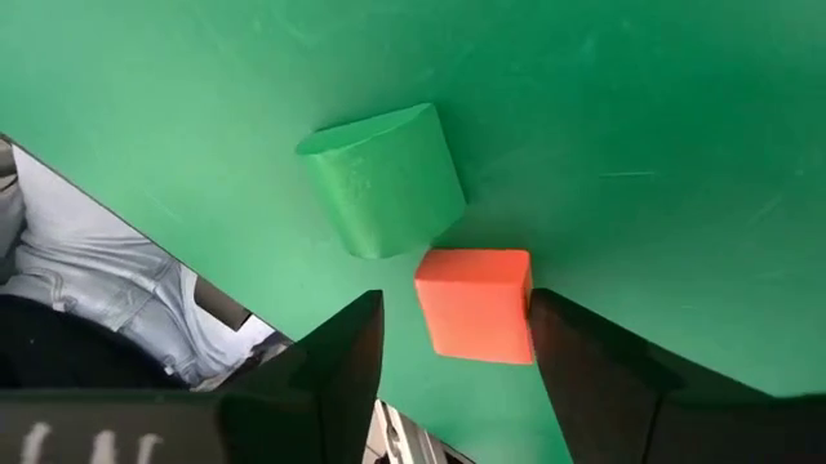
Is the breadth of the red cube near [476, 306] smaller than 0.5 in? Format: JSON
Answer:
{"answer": false}
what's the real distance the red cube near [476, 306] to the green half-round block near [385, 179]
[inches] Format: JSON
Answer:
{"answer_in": 1.7}
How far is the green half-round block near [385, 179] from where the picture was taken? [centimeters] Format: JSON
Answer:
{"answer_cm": 8.5}
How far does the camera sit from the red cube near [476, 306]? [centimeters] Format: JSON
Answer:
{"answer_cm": 10.8}
